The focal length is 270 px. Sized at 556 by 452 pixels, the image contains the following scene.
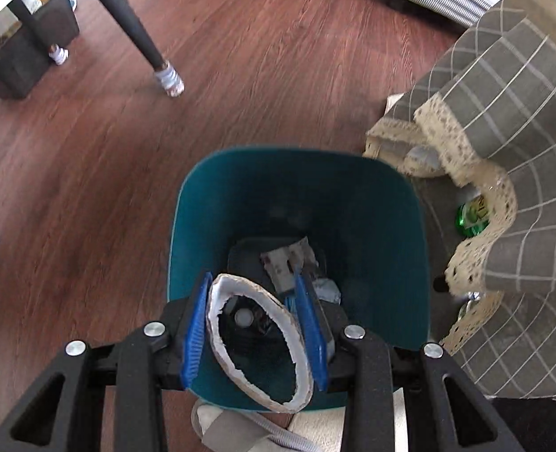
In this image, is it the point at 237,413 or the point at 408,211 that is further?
the point at 237,413

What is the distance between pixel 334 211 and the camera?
0.375m

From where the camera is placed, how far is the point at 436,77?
0.304m

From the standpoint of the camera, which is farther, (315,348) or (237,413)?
(237,413)

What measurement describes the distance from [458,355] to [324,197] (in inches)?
10.91

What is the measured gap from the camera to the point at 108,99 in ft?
1.806

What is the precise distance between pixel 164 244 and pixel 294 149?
1.157 feet

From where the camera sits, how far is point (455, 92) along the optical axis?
19.4 centimetres

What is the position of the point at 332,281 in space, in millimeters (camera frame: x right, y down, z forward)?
(93, 95, 454)

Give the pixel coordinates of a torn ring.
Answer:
[261,344]

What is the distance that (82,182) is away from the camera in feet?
1.616

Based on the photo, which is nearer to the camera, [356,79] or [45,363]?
[45,363]

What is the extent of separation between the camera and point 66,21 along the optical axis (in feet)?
1.685

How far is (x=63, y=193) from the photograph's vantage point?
1.578 ft

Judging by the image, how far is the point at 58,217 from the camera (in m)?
0.466

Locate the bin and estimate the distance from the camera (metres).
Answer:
(211,199), 0.282 metres

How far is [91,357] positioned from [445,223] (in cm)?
48.4

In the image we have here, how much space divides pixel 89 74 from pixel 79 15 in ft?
1.700

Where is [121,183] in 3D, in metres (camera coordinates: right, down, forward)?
(-0.327, -0.088, 0.502)
